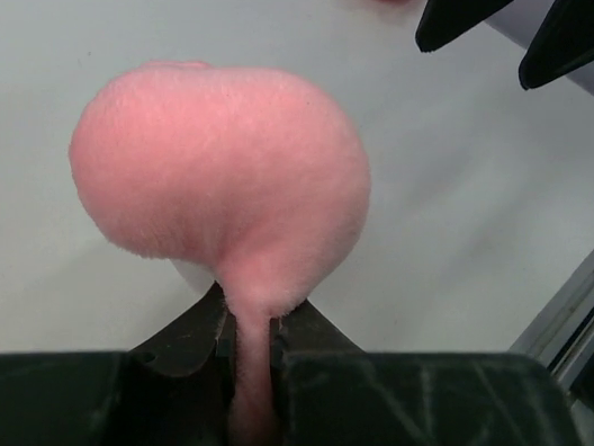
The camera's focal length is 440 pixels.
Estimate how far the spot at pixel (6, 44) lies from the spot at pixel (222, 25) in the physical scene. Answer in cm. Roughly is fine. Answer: Around 24 centimeters.
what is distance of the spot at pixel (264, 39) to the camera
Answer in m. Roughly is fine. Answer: Around 0.52 meters.
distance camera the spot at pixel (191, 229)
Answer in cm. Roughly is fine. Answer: Around 9 centimeters.
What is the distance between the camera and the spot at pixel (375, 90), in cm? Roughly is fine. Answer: Around 50 centimeters.
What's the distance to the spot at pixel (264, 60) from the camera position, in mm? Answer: Around 506 millimeters.
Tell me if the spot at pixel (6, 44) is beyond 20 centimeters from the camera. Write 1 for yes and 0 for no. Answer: 1
